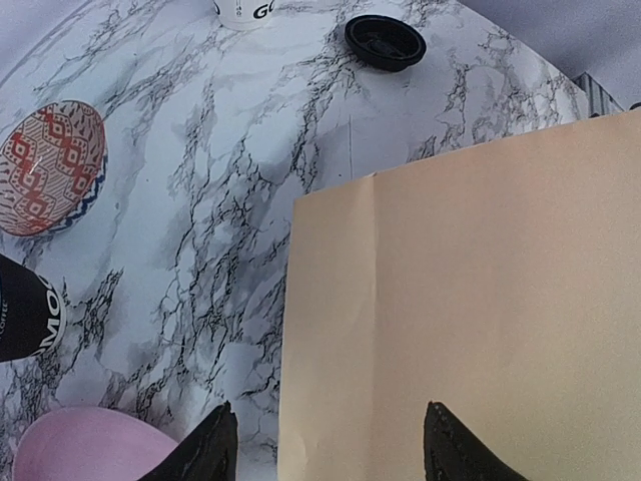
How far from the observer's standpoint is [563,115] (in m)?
0.369

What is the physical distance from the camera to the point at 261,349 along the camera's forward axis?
23.6 centimetres

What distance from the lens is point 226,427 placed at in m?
0.085

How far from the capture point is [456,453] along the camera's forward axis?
0.065 m

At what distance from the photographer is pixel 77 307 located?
0.218 m

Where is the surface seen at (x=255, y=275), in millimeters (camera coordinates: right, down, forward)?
(-53, 21, 249)

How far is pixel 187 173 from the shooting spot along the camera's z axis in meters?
0.261

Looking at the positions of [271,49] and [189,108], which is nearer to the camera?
[189,108]

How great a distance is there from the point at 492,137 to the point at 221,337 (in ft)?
1.083

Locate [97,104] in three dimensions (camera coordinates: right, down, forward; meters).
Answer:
(-0.229, -0.143, 0.264)

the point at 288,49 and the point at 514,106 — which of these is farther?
the point at 514,106

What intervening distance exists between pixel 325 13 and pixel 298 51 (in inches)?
3.26

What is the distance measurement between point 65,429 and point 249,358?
0.528ft

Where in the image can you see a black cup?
[25,321]

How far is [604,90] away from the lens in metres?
0.435

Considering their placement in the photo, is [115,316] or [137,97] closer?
[115,316]

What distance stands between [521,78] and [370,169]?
293 mm

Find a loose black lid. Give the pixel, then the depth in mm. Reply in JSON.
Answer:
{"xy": [386, 42], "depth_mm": 332}

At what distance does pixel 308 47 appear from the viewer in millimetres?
319
